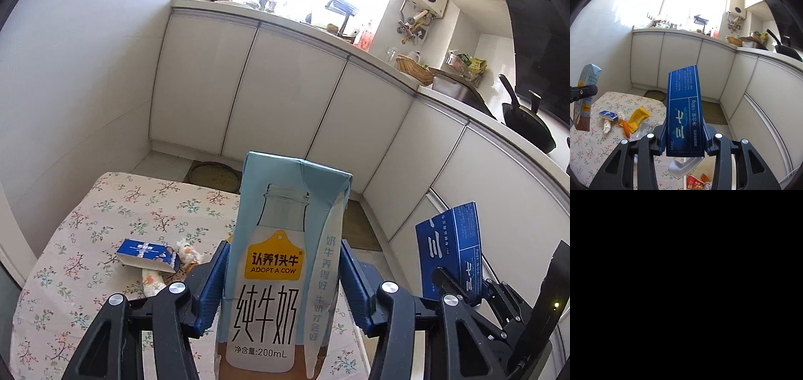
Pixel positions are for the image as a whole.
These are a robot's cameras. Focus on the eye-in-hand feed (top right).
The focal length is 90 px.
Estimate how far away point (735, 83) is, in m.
0.79
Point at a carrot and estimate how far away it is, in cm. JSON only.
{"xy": [626, 128], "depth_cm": 29.8}
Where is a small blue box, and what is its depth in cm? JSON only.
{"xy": [608, 115], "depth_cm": 29.6}
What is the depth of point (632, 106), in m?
0.43
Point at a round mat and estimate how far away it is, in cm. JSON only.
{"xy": [656, 95], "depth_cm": 106.7}
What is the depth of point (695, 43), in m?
0.80
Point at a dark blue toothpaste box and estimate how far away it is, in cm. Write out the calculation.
Position in the image: (686, 111)
Endpoints: (666, 112), (702, 111)
Span in pixels = √((702 - 666)² + (112 - 111)²) = 36 px
True span ≈ 3.9 cm
Distance = focal length · true span / span in pixels = 90 · 3.9 / 36 = 9.8 cm
